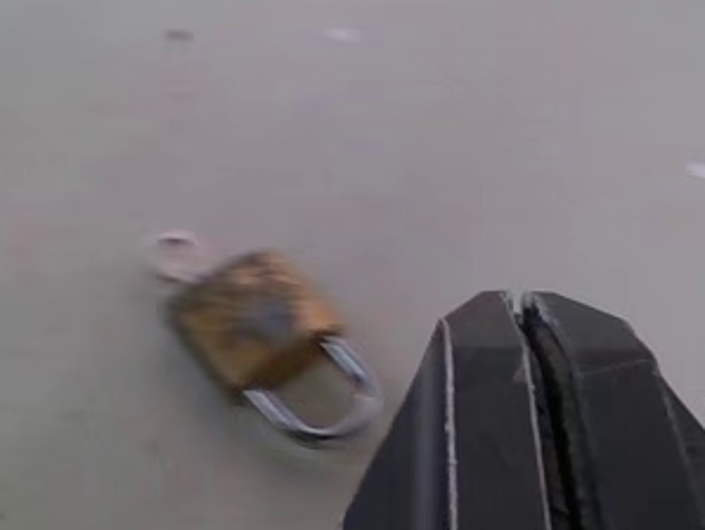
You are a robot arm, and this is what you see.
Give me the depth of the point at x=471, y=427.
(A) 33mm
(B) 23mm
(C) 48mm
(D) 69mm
(D) 69mm
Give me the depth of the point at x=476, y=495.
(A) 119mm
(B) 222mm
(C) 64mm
(C) 64mm
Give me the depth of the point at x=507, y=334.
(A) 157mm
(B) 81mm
(B) 81mm
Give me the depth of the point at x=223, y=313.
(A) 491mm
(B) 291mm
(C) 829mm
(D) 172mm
(D) 172mm
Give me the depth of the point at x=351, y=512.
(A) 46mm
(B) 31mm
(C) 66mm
(C) 66mm
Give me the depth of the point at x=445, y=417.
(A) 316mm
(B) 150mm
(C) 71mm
(C) 71mm
